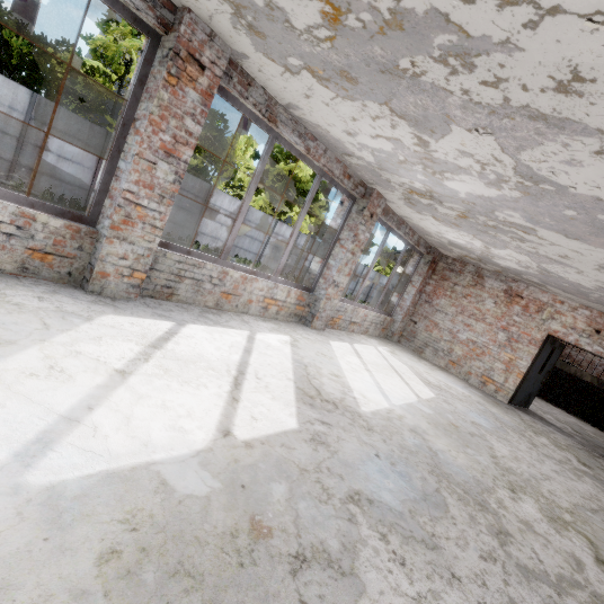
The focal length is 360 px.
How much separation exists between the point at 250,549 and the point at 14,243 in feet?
12.3

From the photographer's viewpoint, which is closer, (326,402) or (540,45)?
(540,45)

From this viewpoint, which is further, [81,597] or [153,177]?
[153,177]

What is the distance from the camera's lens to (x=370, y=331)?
10.5m

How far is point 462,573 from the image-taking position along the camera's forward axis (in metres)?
2.32

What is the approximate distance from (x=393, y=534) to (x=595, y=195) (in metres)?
3.72

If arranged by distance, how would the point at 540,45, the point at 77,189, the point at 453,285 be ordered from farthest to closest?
the point at 77,189 → the point at 453,285 → the point at 540,45

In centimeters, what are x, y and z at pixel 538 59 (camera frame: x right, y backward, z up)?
(150, -230, 154)

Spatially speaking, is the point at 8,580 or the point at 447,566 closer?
the point at 8,580

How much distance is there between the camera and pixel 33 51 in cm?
1630

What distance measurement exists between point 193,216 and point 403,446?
2024 cm

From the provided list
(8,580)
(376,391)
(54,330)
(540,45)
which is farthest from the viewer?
(376,391)

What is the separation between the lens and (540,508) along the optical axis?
387cm

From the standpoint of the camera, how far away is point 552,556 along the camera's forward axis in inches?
119

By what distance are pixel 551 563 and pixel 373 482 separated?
1656 millimetres

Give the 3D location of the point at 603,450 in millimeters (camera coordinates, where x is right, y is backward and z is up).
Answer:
(8185, -9377, -4031)

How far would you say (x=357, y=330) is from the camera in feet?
32.5

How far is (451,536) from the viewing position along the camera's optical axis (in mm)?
2658

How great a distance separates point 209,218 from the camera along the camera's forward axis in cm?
2216

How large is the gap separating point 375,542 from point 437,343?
9.59 metres

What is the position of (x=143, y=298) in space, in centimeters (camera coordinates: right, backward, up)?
(-212, -494, 4)

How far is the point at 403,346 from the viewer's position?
11616 millimetres

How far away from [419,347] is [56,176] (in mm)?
16701
